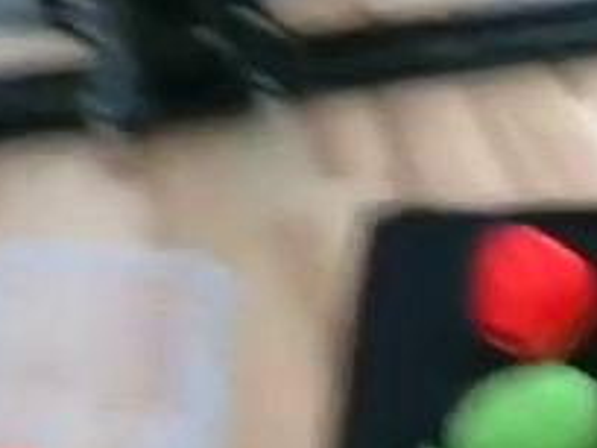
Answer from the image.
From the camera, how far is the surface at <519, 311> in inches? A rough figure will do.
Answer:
Close to 17 inches.
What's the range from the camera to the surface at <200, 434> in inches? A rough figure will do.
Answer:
18 inches, roughly.
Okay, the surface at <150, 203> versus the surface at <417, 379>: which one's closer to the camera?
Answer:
The surface at <417, 379> is the nearer one.
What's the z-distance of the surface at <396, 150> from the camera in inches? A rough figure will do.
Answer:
The camera is 25 inches from the surface at <396, 150>.
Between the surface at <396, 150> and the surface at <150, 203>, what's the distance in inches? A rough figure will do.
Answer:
roughly 6 inches
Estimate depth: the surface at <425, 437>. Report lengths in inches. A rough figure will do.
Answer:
16 inches.
